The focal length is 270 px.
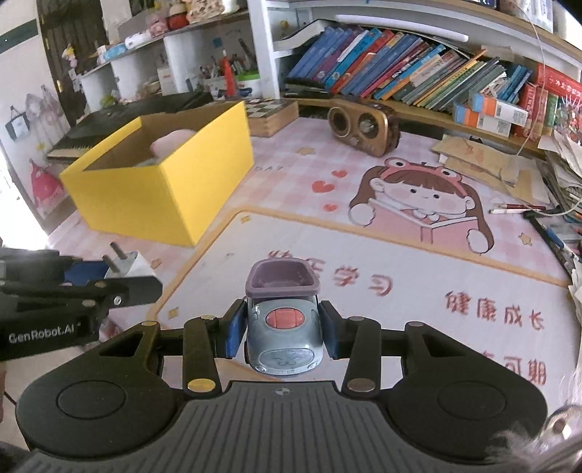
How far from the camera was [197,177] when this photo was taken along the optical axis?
304 millimetres

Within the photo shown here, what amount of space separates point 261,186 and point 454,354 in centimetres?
36.9

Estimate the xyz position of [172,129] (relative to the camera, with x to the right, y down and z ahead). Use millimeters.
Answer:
(-198, -205, 441)

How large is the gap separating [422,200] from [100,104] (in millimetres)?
1591

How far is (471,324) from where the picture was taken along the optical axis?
0.668 ft

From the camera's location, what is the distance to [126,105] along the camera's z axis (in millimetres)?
880

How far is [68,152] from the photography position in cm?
79.6

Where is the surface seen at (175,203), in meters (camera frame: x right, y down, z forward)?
(-0.113, -0.040, 0.274)

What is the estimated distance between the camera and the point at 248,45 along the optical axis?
0.748 m

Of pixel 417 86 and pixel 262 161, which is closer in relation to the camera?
pixel 262 161

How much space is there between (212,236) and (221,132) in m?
0.139

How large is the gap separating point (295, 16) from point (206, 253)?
2.624 ft

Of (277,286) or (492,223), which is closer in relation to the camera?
(277,286)

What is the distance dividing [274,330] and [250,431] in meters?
0.065

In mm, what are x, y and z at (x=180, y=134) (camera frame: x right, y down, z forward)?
(-148, -158, 360)

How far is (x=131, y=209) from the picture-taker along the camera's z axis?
11.90 inches

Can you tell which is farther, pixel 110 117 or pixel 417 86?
pixel 110 117

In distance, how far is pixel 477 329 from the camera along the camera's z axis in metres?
0.199

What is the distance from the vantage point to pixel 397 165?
41.2 cm

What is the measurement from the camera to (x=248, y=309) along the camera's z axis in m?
0.118

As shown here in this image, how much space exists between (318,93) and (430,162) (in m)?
0.342

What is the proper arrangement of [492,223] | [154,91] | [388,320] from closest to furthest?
1. [388,320]
2. [492,223]
3. [154,91]

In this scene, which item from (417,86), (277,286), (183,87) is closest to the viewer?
(277,286)
